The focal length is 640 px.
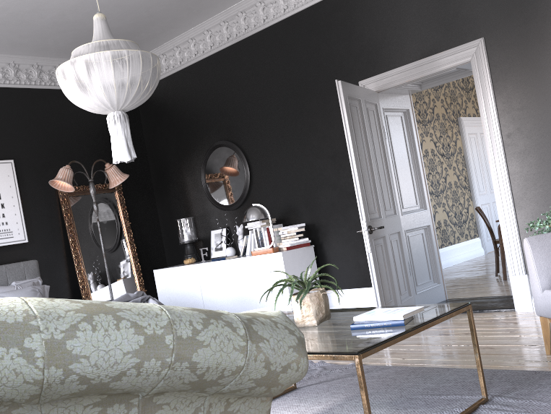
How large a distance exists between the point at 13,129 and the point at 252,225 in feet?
10.8

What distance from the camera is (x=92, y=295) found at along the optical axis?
833 centimetres

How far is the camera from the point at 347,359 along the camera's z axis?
2.82 metres

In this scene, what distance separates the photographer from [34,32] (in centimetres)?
746

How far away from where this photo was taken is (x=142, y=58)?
464cm

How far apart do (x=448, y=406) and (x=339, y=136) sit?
4056 mm

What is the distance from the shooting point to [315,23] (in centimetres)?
724

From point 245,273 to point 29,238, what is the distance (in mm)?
2851

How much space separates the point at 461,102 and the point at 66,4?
7670mm

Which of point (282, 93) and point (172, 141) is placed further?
point (172, 141)

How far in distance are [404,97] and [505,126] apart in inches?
60.4

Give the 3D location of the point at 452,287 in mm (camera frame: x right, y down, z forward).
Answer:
(2279, 1036, 8327)

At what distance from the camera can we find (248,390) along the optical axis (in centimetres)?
162

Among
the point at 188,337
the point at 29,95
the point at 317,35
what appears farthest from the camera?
the point at 29,95

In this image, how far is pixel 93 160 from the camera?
29.0ft

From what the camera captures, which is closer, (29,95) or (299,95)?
(299,95)

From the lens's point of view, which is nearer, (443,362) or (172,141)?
(443,362)

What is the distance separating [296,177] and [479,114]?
627 centimetres

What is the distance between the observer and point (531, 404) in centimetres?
339

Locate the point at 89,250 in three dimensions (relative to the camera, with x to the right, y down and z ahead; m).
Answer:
(-2.49, 0.58, 8.46)

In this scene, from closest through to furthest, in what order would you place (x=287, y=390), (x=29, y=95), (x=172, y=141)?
(x=287, y=390)
(x=29, y=95)
(x=172, y=141)

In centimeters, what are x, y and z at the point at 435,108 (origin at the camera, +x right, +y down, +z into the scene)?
(276, -171, 1129)

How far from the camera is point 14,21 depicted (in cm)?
703
